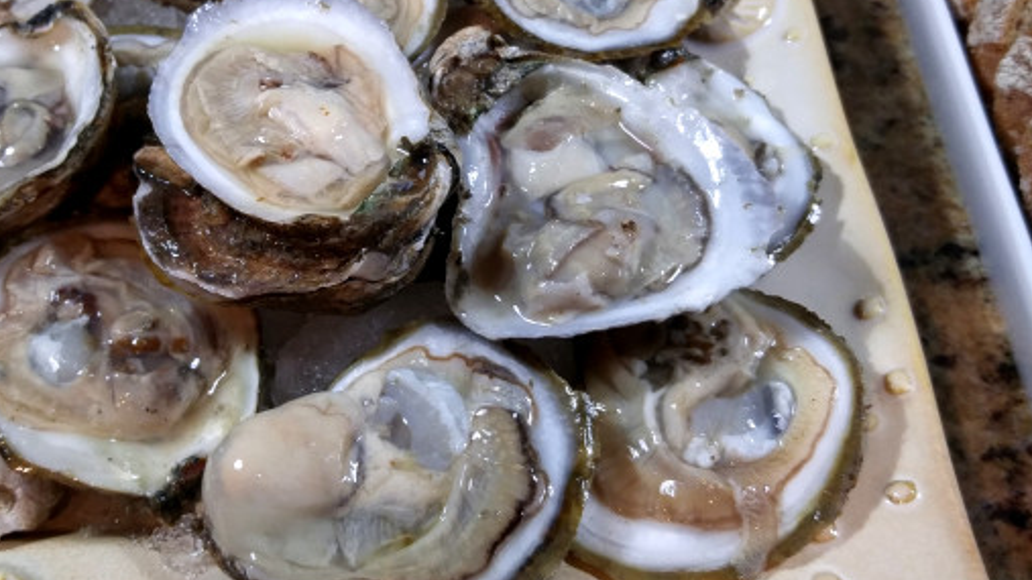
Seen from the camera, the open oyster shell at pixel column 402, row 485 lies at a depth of 0.317 meters.
